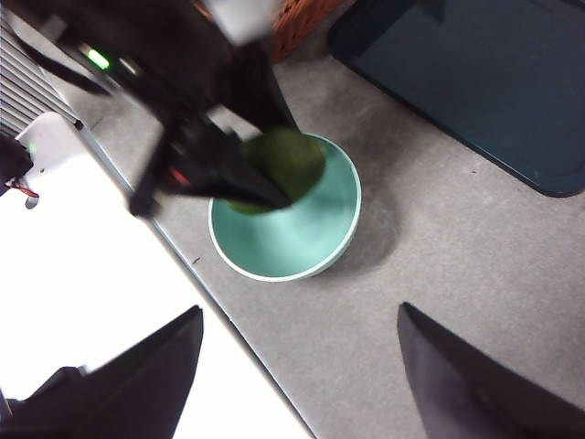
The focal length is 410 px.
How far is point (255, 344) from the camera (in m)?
0.336
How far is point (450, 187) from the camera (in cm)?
32.9
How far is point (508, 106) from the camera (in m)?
0.334
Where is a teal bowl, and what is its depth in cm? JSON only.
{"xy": [291, 242], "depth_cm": 34.8}
